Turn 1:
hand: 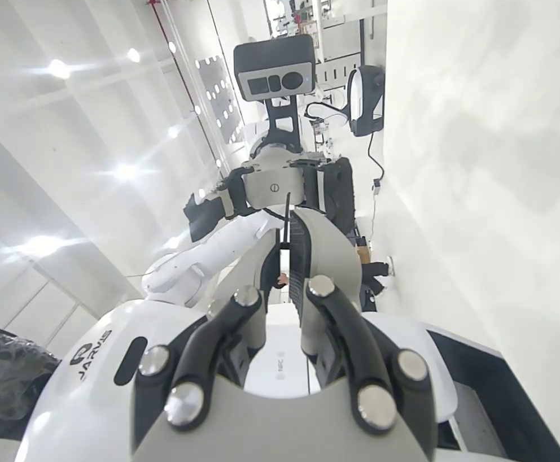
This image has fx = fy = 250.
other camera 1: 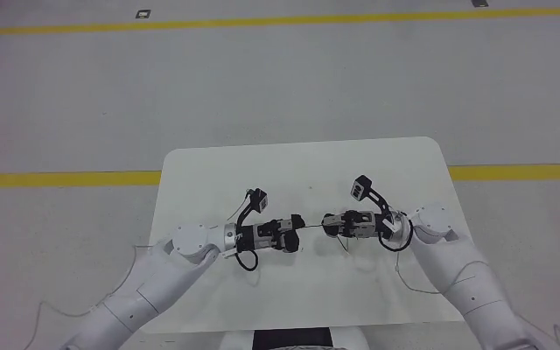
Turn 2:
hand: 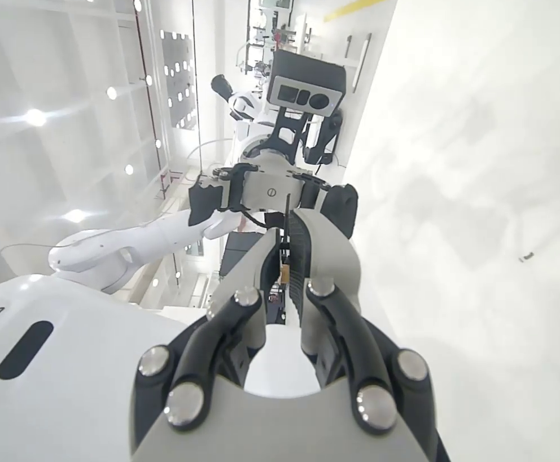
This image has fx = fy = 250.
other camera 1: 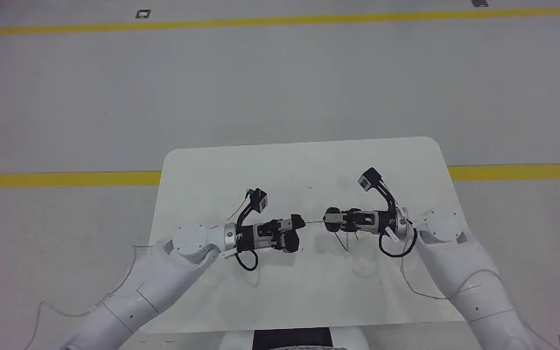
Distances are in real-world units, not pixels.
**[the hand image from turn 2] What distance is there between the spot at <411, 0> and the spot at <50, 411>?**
2.5 ft.

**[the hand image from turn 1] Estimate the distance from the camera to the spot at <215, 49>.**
19.5 ft.

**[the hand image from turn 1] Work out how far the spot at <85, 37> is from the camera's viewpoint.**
13.9 ft.

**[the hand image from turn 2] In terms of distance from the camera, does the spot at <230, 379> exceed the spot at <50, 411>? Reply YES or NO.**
NO.

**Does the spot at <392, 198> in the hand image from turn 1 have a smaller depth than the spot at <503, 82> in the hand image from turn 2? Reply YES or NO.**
NO.

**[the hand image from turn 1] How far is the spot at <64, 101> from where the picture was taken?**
12.9 ft.

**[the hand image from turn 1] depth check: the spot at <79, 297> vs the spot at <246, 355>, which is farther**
The spot at <79, 297>.

